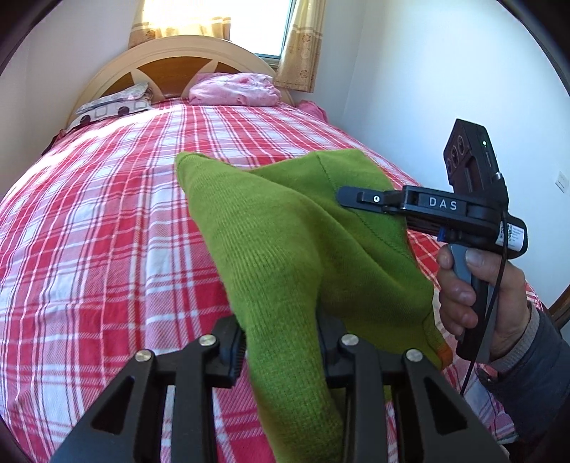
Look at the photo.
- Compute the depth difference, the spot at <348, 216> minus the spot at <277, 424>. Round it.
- 4 inches
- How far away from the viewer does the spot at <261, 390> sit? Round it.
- 3 inches
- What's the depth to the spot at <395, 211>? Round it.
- 6 inches
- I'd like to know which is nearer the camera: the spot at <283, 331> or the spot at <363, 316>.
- the spot at <283, 331>
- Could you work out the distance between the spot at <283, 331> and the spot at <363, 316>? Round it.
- 3 inches
